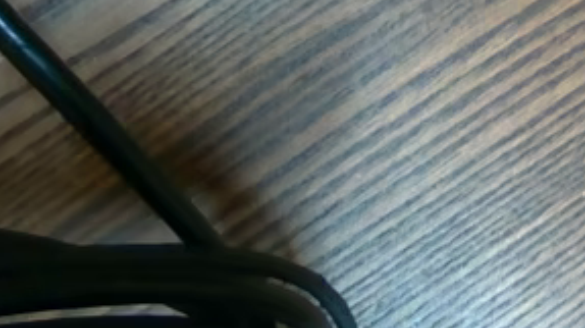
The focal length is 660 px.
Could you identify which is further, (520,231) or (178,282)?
(520,231)

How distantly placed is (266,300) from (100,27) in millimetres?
57

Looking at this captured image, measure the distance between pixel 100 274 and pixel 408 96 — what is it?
67 mm

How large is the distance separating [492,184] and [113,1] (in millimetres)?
83

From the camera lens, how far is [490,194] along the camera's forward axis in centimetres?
13.9

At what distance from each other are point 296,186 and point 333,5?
0.036 meters

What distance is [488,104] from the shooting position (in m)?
0.134

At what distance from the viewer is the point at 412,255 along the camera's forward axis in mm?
139

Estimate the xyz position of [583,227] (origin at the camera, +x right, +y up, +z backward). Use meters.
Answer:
(0.065, -0.014, -0.144)

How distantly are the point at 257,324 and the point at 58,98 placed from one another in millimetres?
53

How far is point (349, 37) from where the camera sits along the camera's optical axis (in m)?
0.127

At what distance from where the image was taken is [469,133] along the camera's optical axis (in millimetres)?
135

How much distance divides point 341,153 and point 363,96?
12 millimetres

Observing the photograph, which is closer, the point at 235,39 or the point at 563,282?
the point at 235,39

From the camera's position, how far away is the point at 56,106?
11.9 cm

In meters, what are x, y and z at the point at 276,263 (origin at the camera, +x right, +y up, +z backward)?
(-0.003, -0.019, -0.124)

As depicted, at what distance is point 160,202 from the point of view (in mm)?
123

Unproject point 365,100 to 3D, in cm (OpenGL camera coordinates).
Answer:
(1.5, 1.2, -13.0)

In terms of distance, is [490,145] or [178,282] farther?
[490,145]

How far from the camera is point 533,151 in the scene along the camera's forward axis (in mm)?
138

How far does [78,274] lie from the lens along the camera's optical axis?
106 mm
